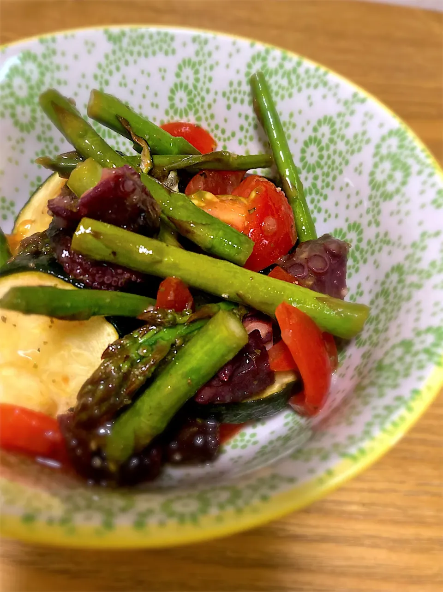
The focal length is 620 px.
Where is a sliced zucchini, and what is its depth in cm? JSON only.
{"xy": [254, 403], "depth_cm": 14.4}
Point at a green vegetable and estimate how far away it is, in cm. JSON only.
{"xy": [217, 278], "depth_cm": 14.2}
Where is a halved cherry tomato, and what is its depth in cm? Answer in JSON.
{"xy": [306, 354], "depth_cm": 13.9}
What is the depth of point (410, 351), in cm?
12.8
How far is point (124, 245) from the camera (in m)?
0.138
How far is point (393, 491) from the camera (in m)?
0.160
